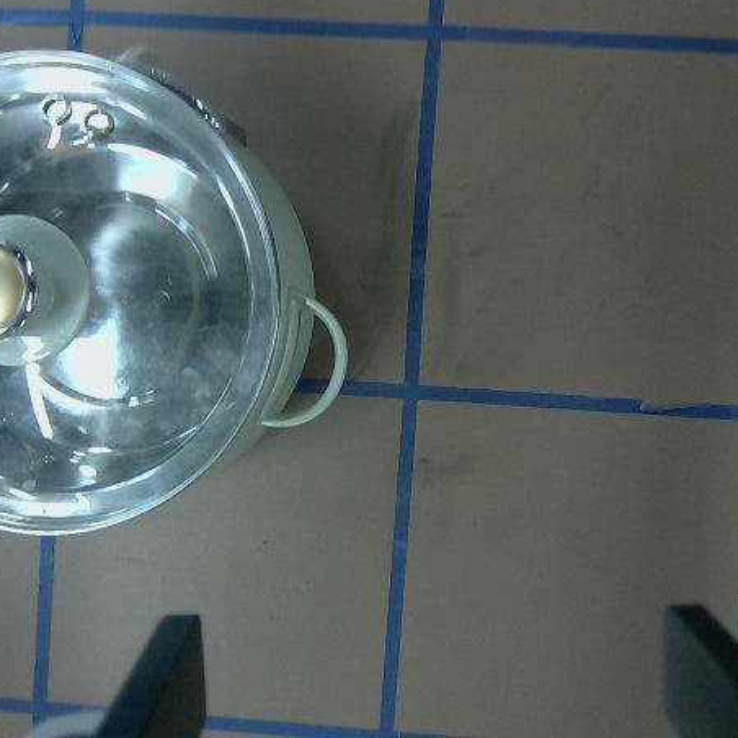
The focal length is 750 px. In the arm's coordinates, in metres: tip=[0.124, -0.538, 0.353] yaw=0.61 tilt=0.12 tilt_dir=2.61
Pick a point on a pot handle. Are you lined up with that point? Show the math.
Pot handle: at (311, 304)
Spot straight below the gripper: (417, 439)
Gap right in the image ≈ -0.054 m
Gap up in the image ≈ 0.084 m
Image right, in the arm's axes = (cos(yaw), sin(yaw)) = (cos(0.61), sin(0.61)) = (0.820, 0.573)
Image up, in the arm's axes = (-sin(yaw), cos(yaw)) = (-0.573, 0.820)
Move = gap right × image right + gap up × image up = -0.054 × (0.820, 0.573) + 0.084 × (-0.573, 0.820) = (-0.092, 0.038) m
Target = tip + move = (0.124, -0.538) + (-0.092, 0.038) = (0.032, -0.500) m
Length of the move = √((-0.092)² + 0.038²) = 0.100 m
Lined up (within 0.02 m)? 0.100 ≥ 0.02, so no
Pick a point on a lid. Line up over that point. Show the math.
Lid: at (64, 297)
Spot straight below the gripper: (417, 439)
Gap right in the image ≈ -0.161 m
Gap up in the image ≈ 0.086 m
Image right, in the arm's axes = (cos(yaw), sin(yaw)) = (cos(0.61), sin(0.61)) = (0.820, 0.573)
Image up, in the arm's axes = (-sin(yaw), cos(yaw)) = (-0.573, 0.820)
Move = gap right × image right + gap up × image up = -0.161 × (0.820, 0.573) + 0.086 × (-0.573, 0.820) = (-0.181, -0.022) m
Target = tip + move = (0.124, -0.538) + (-0.181, -0.022) = (-0.057, -0.560) m
Length of the move = √((-0.181)² + (-0.022)²) = 0.182 m
Lined up to begin with (within 0.02 m)? 0.182 ≥ 0.02, so no
